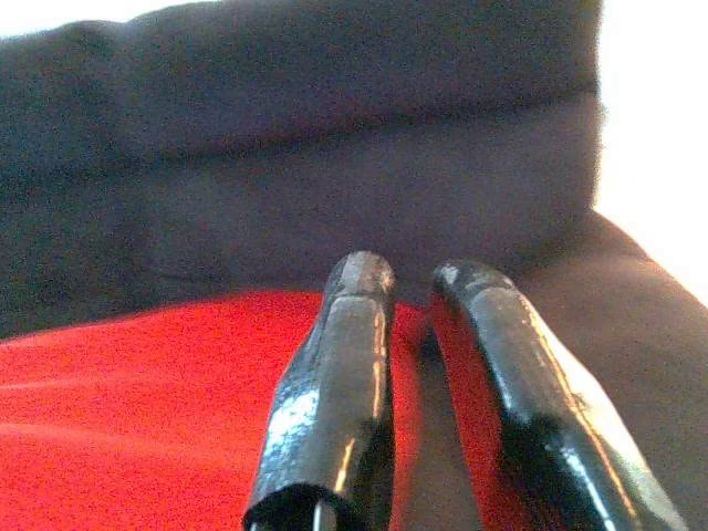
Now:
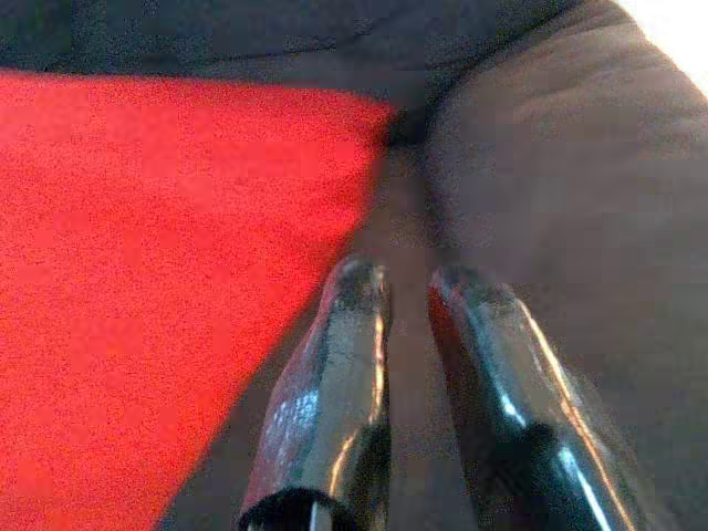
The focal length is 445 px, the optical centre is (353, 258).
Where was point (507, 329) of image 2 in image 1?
on the gripper
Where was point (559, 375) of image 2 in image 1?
on the gripper
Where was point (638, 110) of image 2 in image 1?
[638, 360]
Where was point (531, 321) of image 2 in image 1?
on the gripper
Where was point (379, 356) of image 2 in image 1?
on the gripper
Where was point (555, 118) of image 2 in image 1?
hidden
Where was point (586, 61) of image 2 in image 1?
[579, 301]
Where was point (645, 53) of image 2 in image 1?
[630, 298]
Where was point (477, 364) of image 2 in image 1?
on the gripper
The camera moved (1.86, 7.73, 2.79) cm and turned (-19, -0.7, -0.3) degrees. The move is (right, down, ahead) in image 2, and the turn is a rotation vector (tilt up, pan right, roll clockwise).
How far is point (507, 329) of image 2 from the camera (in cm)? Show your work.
In image 1: it moves with the camera, so can't triangulate
Depth by eye ≈ 6.6 cm
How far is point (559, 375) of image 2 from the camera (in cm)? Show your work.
In image 1: it moves with the camera, so can't triangulate
Depth by eye ≈ 6.0 cm
